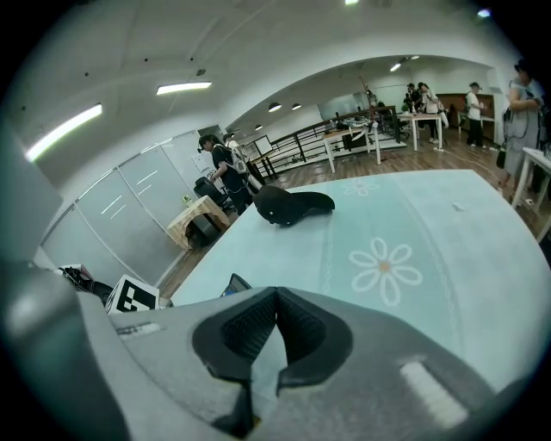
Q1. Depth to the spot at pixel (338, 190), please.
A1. 508 mm

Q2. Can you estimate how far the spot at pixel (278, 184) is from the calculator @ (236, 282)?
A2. 3136 mm

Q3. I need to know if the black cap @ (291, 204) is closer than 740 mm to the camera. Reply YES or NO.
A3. YES

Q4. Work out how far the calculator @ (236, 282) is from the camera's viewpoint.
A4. 304 mm

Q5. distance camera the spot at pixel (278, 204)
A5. 381 mm

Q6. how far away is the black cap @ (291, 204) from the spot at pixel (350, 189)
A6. 294 mm

